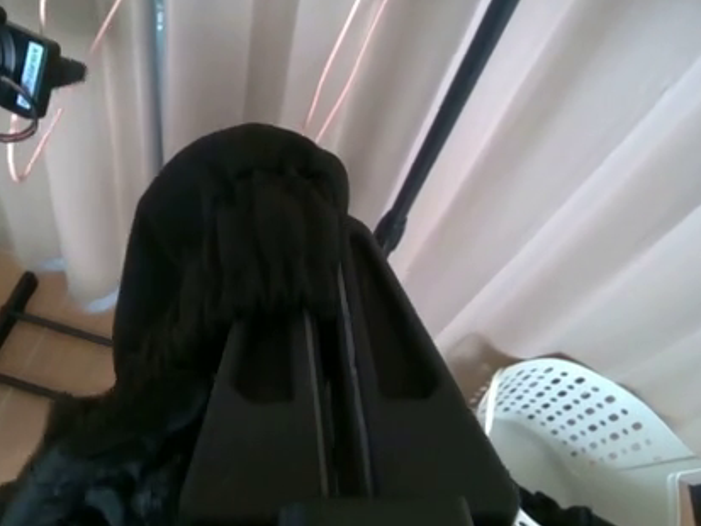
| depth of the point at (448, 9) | 65 cm |
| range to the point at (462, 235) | 99 cm |
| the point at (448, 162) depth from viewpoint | 87 cm |
